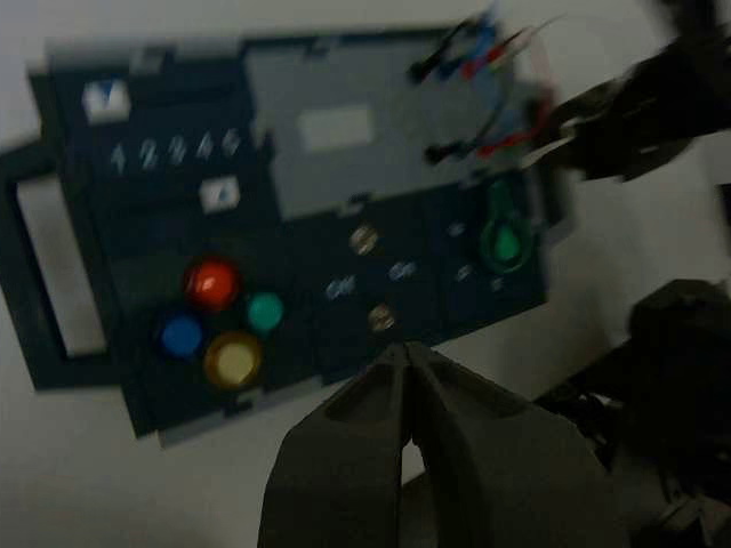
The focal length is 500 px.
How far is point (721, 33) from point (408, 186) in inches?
7.63

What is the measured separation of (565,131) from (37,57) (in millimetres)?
337

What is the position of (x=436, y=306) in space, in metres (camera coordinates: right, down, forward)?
(0.051, 0.023, 0.350)

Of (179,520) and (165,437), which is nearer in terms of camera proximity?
(165,437)

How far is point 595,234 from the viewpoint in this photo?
0.521 m

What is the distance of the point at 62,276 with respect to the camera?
29.3 cm

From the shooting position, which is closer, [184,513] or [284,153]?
[284,153]

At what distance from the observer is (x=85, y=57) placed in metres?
0.250

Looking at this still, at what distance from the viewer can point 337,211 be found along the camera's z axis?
316mm

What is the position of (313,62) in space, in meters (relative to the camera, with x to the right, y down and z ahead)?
(-0.032, -0.131, 0.305)

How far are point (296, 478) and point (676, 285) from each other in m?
0.523

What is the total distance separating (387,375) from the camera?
0.370ft

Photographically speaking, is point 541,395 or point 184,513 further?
point 541,395

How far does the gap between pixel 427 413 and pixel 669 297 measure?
44.7 centimetres

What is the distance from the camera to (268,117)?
0.295 meters

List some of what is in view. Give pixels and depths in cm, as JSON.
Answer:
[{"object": "twin", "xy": [380, 316], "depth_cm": 33.1}, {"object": "top switch", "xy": [362, 239], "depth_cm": 32.4}]

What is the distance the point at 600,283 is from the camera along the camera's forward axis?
0.529 metres

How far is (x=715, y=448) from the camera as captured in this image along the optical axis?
0.396 metres
